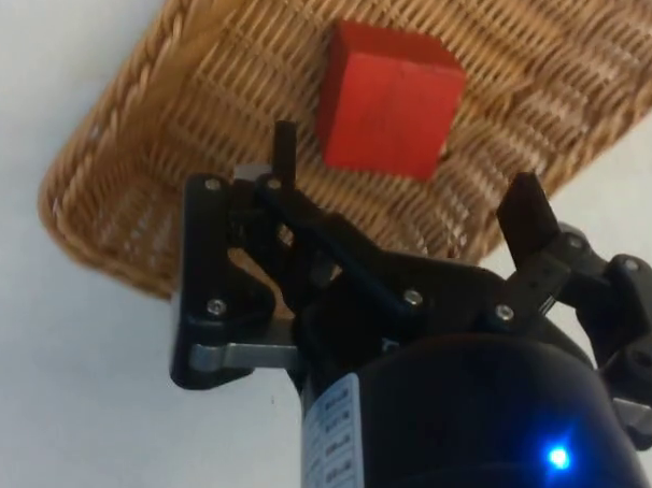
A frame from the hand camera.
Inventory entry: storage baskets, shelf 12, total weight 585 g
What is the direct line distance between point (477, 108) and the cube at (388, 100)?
82 mm
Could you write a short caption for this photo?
A robot gripper reaches toward a red block in a wicker basket.
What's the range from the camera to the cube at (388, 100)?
268 mm
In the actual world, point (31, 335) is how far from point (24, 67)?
171 mm
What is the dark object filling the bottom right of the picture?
It is a black robotic gripper.
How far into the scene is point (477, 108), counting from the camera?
332 mm
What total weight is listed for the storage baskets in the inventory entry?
The listed total weight is 585 g.
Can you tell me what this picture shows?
A black robotic gripper with open fingers is positioned over a woven basket holding a red block, on a pale surface.
